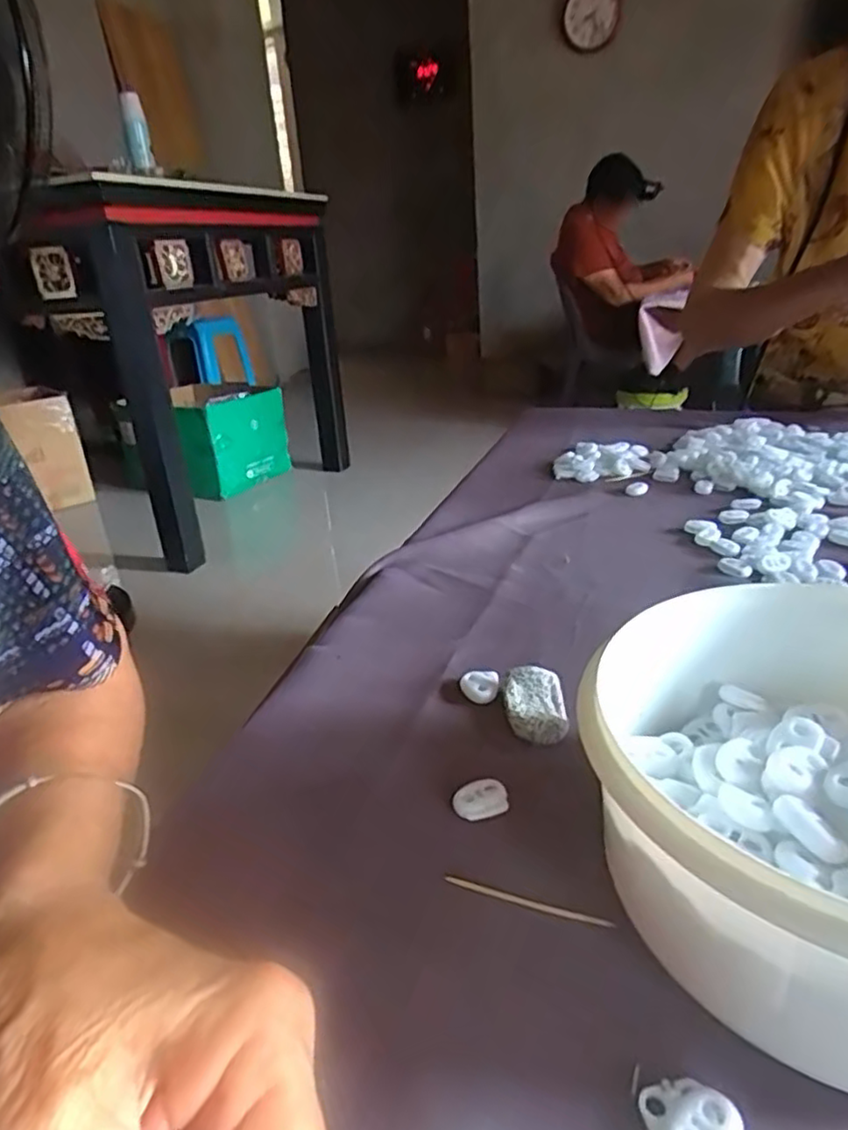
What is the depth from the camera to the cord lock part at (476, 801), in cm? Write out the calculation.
Opposite edges: (451, 801), (509, 801)
Physical span across the view ≈ 2.4 cm
Apparent span = 509 − 451 = 58 px
Focal length ≈ 670 px
Distance = focal length × physical span ÷ apparent span = 670 × 2.4 ÷ 58 = 27.7 cm
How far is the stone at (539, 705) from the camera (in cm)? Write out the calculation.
Opposite edges: (535, 665), (535, 745)
Physical span across the view ≈ 3.8 cm
Apparent span = 745 − 665 = 80 px
Distance = focal length × physical span ÷ apparent span = 670 × 3.8 ÷ 80 = 31.8 cm
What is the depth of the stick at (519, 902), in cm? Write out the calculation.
Opposite edges: (445, 879), (613, 928)
Physical span across the view ≈ 6.1 cm
Apparent span = √((613 − 445)² + (928 − 879)²) = 175 px
Distance = focal length × physical span ÷ apparent span = 670 × 6.1 ÷ 175 = 23.4 cm
